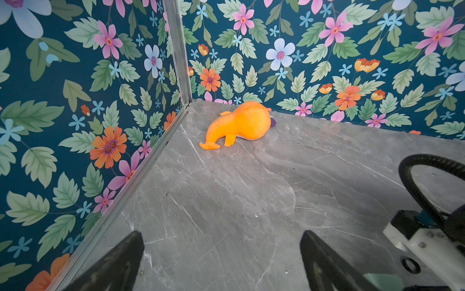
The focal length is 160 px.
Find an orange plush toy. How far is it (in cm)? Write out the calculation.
Position in the image: (246, 123)
Edge pixels: (207, 132), (269, 115)
Size in the image = √((269 − 207)² + (132 − 115)²) = 64 px
True size ≈ 18.9 cm
Distance from the camera = focal length × true size ÷ size in the image = 160 × 18.9 ÷ 64 = 47.2 cm
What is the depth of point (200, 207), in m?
0.371
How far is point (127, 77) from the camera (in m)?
0.424
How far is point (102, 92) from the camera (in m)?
0.364
